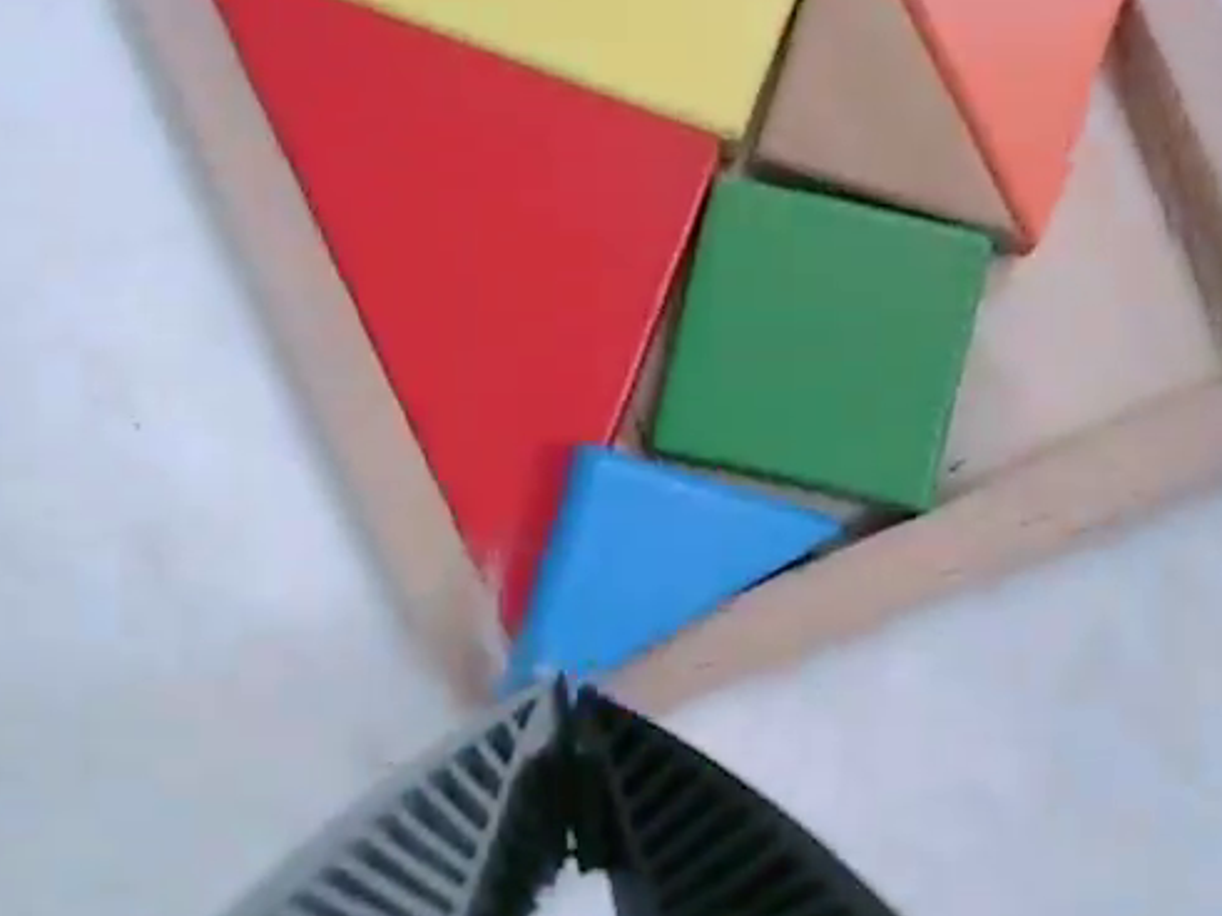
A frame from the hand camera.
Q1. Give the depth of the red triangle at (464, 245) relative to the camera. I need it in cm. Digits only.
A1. 13.9

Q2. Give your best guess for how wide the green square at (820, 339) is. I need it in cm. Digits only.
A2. 3.5

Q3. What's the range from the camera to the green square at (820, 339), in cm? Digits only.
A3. 13.8

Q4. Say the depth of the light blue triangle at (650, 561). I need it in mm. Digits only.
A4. 140

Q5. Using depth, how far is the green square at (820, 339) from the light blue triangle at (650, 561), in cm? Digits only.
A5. 3.4

